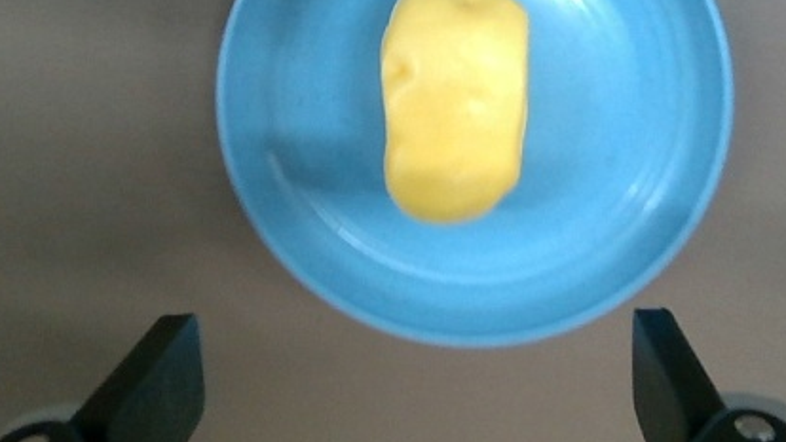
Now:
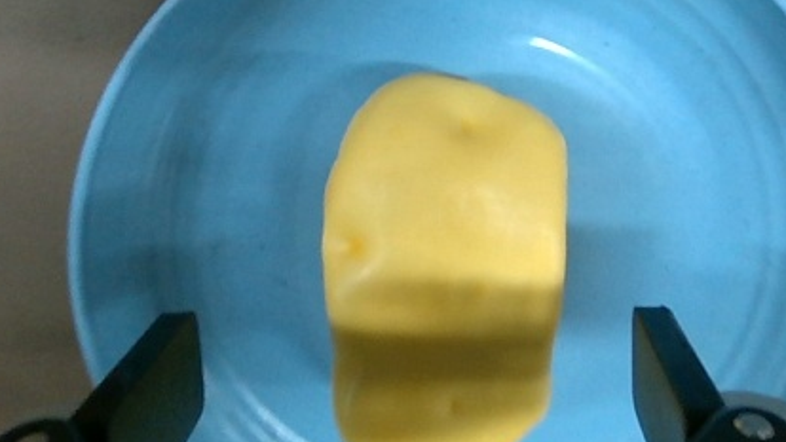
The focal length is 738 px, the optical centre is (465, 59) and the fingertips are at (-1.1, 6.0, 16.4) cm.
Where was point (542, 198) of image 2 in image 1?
[512, 44]
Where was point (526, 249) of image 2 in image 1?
[503, 72]
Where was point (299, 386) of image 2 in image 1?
[356, 191]
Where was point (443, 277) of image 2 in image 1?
[454, 87]
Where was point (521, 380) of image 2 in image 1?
[501, 152]
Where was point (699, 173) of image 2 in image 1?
[619, 47]
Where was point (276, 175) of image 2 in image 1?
[343, 49]
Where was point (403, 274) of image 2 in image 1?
[431, 85]
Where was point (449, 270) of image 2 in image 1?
[457, 83]
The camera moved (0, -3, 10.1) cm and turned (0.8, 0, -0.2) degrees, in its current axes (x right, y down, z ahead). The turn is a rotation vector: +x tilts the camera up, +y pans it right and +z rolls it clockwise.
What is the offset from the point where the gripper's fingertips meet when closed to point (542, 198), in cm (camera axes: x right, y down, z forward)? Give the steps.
In image 1: (512, 44)
Lens distortion: small
Corrected for the turn = (512, 44) rotated by (-0.8, 0, 0.2) degrees = (512, 54)
Parallax in y = 54 − 198 = -144 px
Pixels from centre = 54 − 59 = -5 px
Depth = (focal length × move down − pixels from centre × move ahead) / parallax = (738 × (-3) − (-5) × 10.1) / (-144) = (-2214 − (-50.5)) / (-144) = -2163.5 / (-144) = 15.0 cm
Right of the camera = (x − centre x) × depth / focal length = (542 − 465) × 15.0 / 738 = 1.6 cm
Down from the camera = (y − centre y) × depth / focal length = (198 − 59) × 15.0 / 738 = 2.8 cm
From the fingertips = (right, down, depth) − fingertips = (1.6, 2.8, 15.0) − (-1.1, 6.0, 16.4) = (2.7, -3.2, -1.4) cm
Is that point where the fingertips would close? no
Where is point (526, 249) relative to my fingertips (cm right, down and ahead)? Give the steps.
In image 1: (503, 72)
Lens distortion: small
Corrected for the turn = (503, 72) rotated by (-0.8, 0, 0.2) degrees = (503, 82)
Parallax in y = 82 − 249 = -167 px
Pixels from centre = 82 − 59 = 23 px
Depth = (focal length × move down − pixels from centre × move ahead) / parallax = (738 × (-3) − 23 × 10.1) / (-167) = (-2214 − 232.3) / (-167) = -2446.3 / (-167) = 14.6 cm
Right of the camera = (x − centre x) × depth / focal length = (526 − 465) × 14.6 / 738 = 1.2 cm
Down from the camera = (y − centre y) × depth / focal length = (249 − 59) × 14.6 / 738 = 3.8 cm
From the fingertips = (right, down, depth) − fingertips = (1.2, 3.8, 14.6) − (-1.1, 6.0, 16.4) = (2.3, -2.2, -1.8) cm
Is that point where the fingertips would close? no
